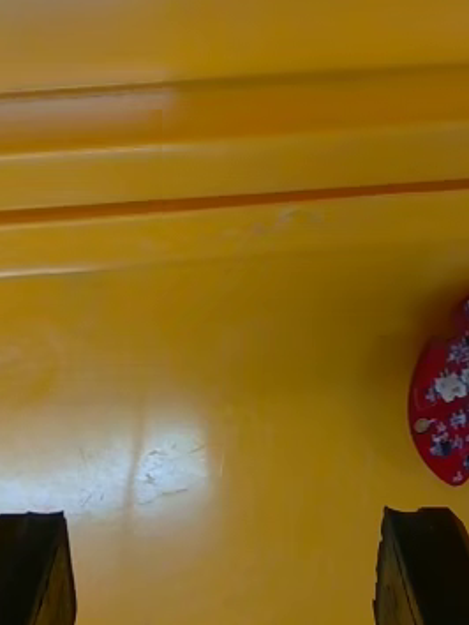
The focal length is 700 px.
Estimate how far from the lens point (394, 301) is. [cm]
The camera is 26.0 cm from point (394, 301).
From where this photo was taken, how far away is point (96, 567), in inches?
12.2 in.
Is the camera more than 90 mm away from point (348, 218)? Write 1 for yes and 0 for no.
1
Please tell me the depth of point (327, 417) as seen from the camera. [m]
Estimated at 0.281 m.
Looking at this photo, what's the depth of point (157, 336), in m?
Looks like 0.262 m.
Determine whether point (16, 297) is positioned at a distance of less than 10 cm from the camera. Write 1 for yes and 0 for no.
0
